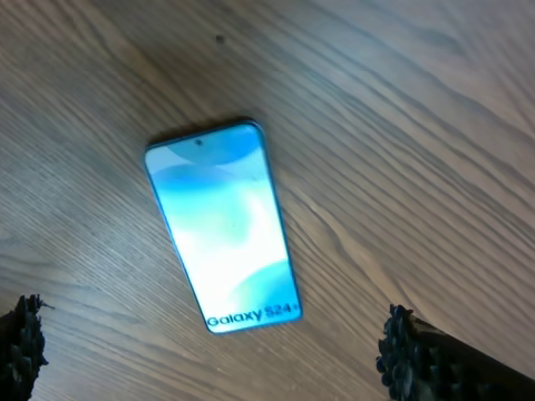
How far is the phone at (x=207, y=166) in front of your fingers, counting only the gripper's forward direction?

Approximately 13.9 cm

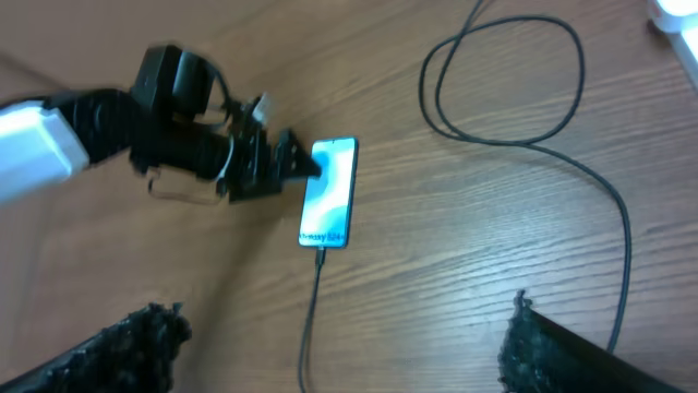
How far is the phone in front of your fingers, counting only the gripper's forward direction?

Approximately 35.8 cm

